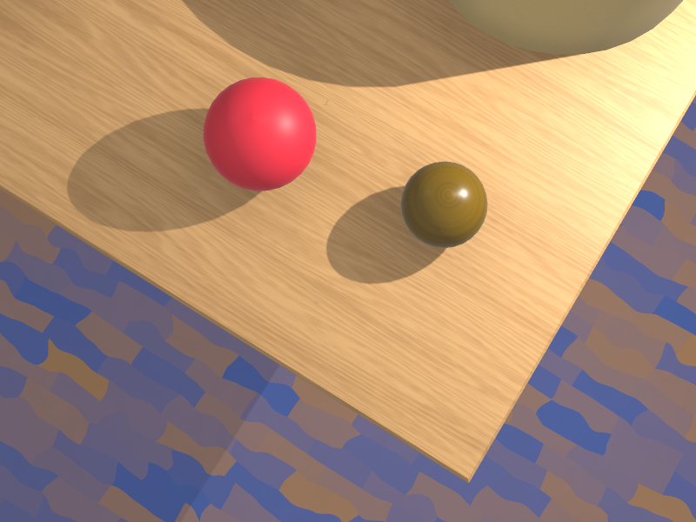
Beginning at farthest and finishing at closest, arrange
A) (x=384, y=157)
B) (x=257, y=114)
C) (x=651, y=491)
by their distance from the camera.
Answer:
(x=651, y=491), (x=384, y=157), (x=257, y=114)

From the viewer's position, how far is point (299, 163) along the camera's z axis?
0.543 meters

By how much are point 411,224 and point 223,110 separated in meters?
0.126

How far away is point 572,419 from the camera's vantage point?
1.349 metres

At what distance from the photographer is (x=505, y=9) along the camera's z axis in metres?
0.559

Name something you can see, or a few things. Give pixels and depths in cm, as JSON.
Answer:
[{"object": "ball", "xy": [259, 134], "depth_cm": 52.4}]

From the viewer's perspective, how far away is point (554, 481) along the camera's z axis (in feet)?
4.382

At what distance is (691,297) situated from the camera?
1379mm

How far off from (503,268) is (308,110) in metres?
0.154

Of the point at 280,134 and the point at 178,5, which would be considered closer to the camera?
the point at 280,134

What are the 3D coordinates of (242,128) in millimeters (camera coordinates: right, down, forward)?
(-59, -74, 525)

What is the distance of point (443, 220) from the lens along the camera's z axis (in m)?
0.537

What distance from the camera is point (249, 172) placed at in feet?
1.756

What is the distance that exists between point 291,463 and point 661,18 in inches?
35.75

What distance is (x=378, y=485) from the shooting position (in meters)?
1.331

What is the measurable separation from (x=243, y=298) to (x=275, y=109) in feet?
0.395

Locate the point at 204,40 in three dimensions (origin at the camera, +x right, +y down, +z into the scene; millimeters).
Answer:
(-91, -141, 601)

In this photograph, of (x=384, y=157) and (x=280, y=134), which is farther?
(x=384, y=157)
